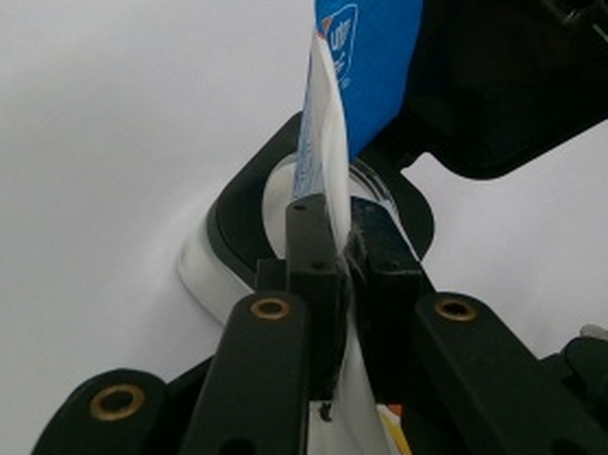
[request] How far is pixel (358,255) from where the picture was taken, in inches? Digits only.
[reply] 3.7
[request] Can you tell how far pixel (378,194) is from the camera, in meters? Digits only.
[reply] 0.187
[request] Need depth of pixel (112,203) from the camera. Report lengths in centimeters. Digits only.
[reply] 22.1
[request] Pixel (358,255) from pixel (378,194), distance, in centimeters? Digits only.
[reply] 9.7
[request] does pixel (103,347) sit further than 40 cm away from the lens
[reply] No
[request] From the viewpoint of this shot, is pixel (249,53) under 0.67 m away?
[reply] Yes
